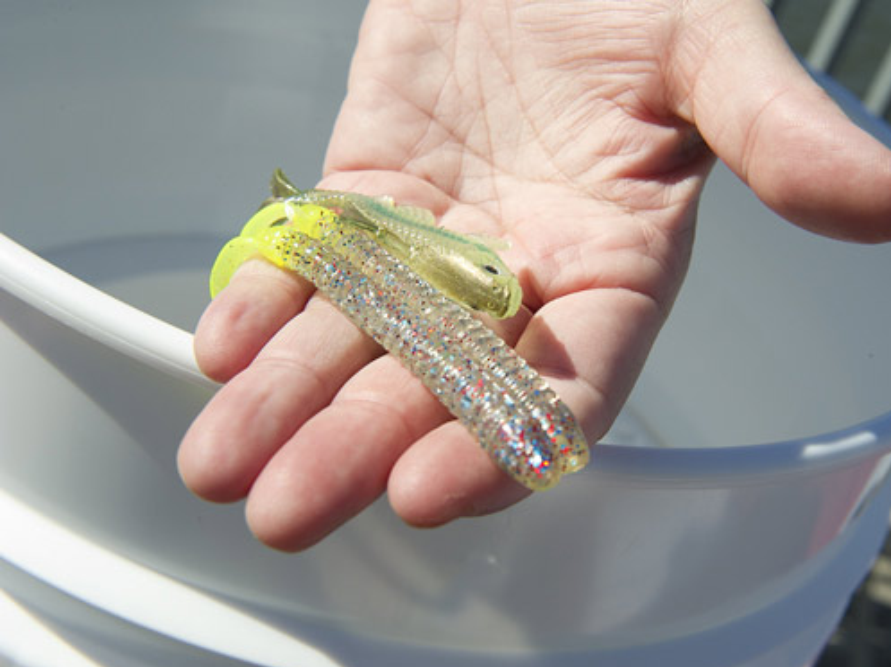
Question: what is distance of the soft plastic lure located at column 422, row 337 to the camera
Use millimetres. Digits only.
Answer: 308

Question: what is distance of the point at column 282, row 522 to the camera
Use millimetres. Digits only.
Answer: 269

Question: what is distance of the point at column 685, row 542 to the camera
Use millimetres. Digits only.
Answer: 294

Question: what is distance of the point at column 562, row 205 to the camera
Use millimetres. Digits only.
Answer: 372

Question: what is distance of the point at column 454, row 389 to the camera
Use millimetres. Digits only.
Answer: 297

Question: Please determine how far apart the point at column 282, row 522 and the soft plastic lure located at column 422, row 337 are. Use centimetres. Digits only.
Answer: 5

